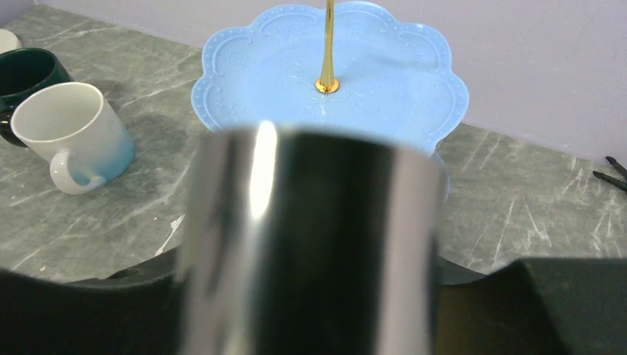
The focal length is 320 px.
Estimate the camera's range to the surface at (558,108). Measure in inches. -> 15.8 inches.
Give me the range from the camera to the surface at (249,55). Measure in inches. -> 7.9 inches.
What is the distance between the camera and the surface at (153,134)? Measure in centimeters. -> 43.3 centimeters.
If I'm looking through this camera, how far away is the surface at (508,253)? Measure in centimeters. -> 35.5 centimeters.
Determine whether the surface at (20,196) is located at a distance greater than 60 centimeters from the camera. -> No.
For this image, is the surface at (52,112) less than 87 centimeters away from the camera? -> Yes.
